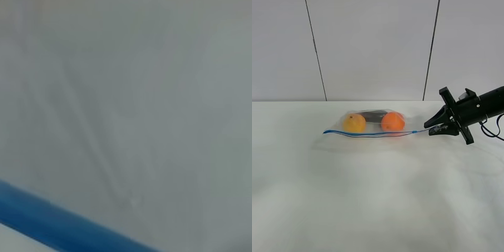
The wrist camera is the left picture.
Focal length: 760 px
Looking at the surface at (27, 65) and the surface at (156, 113), the camera sits closer to the surface at (156, 113).
The surface at (64, 19) is at a depth of 13.9 inches.
Comparing the surface at (93, 138) and the surface at (219, 45), the smaller distance from the camera belongs to the surface at (219, 45).
The surface at (192, 221) is at a depth of 12.7 inches.
The surface at (117, 99) lies at roughly 13.2 inches from the camera.
The direct distance between the surface at (192, 221) and the surface at (64, 19) works out to 4.3 inches.
